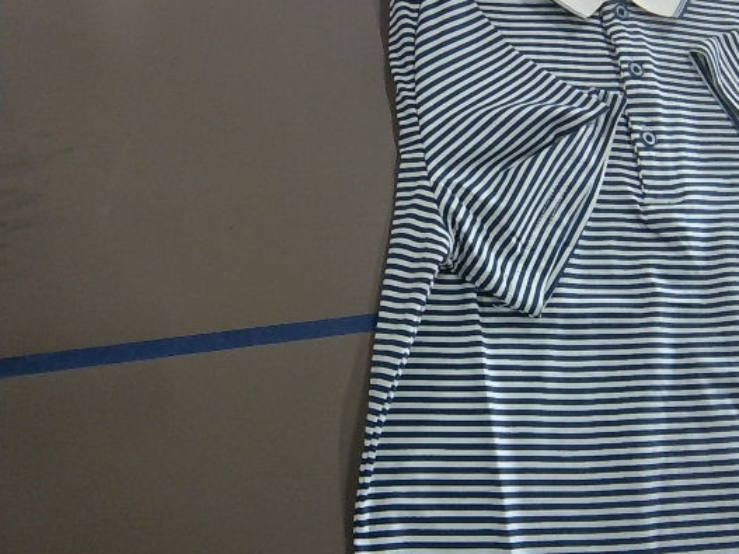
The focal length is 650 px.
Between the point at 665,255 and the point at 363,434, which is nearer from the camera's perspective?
the point at 363,434

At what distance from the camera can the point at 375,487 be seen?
0.343 metres

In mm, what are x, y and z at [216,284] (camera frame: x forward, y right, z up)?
(360, -84, -4)

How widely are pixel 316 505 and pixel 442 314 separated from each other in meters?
0.123

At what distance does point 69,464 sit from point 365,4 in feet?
1.074

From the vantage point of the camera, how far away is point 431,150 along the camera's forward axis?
0.398m

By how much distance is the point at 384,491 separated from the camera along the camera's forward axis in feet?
1.128

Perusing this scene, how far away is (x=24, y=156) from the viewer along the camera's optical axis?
14.28 inches

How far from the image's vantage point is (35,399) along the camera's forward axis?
0.329 metres

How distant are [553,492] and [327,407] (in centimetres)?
13.1

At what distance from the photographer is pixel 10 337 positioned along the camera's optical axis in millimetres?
335

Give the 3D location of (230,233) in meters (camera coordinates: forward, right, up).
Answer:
(0.369, -0.079, 0.025)

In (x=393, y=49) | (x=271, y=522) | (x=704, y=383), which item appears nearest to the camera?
(x=271, y=522)

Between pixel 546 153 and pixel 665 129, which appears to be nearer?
pixel 546 153

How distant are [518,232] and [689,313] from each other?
0.384 ft

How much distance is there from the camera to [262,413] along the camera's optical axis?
0.345 m

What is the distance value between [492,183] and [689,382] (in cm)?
16.6

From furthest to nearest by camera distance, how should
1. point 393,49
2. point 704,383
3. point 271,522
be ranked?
point 393,49
point 704,383
point 271,522

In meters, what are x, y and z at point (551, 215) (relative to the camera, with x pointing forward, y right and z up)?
(0.403, 0.113, 0.038)

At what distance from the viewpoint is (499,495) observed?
0.352 metres

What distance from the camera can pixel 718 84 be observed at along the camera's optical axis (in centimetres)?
45.0

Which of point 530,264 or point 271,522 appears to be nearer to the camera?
point 271,522

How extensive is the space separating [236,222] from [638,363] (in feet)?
0.818
